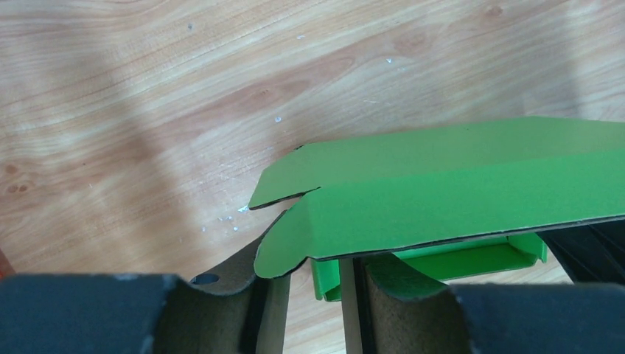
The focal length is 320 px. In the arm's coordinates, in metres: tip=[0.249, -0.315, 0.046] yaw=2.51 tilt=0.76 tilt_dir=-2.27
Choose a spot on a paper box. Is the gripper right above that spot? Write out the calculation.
Paper box: pixel (448, 192)
Where the gripper would land: (311, 201)
Error right in the image ≈ 0.036 m
Error up in the image ≈ 0.022 m
Image right, in the arm's axes = (cos(yaw), sin(yaw)) = (cos(2.51), sin(2.51)) = (-0.807, 0.590)
Image up, in the arm's axes = (-sin(yaw), cos(yaw)) = (-0.590, -0.807)
Move = error right * image right + error up * image up = 0.036 * (-0.807, 0.590) + 0.022 * (-0.590, -0.807) = (-0.042, 0.003) m
Target = tip + move = (0.249, -0.315) + (-0.042, 0.003) = (0.207, -0.312) m
Distance to move = sqrt((-0.042)^2 + 0.003^2) = 0.042 m
Lined up (within 0.02 m)? 0.042 >= 0.02, so no
